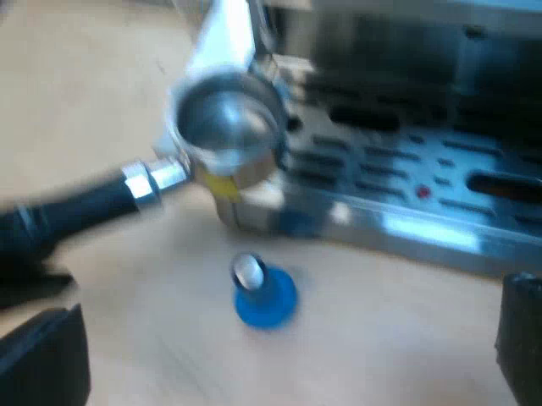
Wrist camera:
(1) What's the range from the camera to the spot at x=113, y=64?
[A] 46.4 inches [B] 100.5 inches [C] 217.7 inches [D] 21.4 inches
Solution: D
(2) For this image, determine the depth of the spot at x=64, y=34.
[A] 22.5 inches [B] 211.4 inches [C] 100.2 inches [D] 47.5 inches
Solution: A
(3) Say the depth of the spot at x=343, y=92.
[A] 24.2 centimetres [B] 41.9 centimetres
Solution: B
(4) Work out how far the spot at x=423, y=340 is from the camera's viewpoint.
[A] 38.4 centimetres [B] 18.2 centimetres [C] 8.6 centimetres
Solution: A
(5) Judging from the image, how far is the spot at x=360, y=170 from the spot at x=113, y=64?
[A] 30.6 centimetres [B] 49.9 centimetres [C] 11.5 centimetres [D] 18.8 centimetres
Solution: A
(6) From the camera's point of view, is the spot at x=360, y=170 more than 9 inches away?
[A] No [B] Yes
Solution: B
